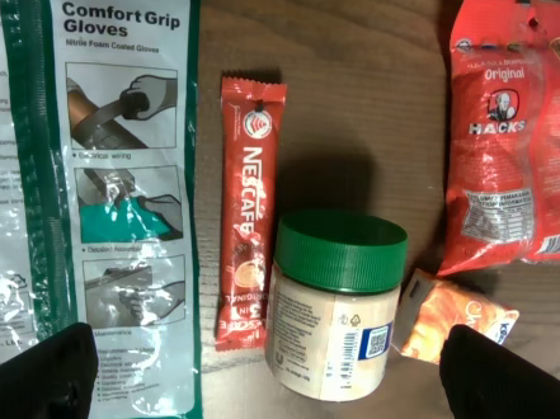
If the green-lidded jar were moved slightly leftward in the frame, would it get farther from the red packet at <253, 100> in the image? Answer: no
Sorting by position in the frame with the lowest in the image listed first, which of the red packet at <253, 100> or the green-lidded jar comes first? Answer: the green-lidded jar
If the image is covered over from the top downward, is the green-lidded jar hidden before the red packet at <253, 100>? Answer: no
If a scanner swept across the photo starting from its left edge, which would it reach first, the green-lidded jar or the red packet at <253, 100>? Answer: the red packet
